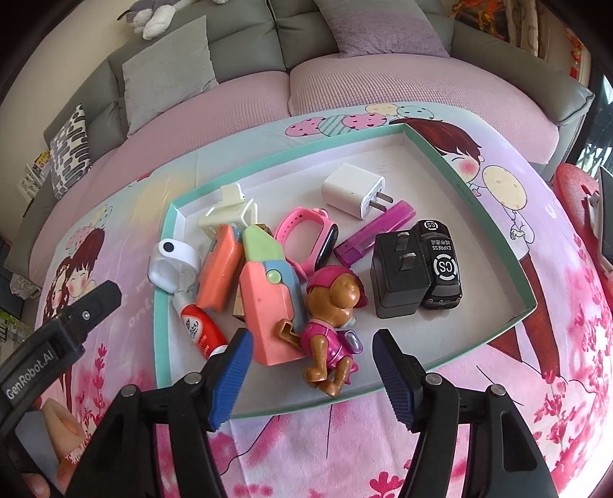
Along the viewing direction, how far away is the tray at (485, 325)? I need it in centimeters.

~13.9 cm.

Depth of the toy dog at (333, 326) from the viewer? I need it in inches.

~5.5 in.

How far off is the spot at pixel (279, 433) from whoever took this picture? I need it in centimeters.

~14.0 cm.

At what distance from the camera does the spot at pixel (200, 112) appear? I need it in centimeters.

~46.3 cm.

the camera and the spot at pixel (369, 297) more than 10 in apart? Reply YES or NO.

NO.

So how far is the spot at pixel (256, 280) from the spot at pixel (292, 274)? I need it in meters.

~0.028 m.

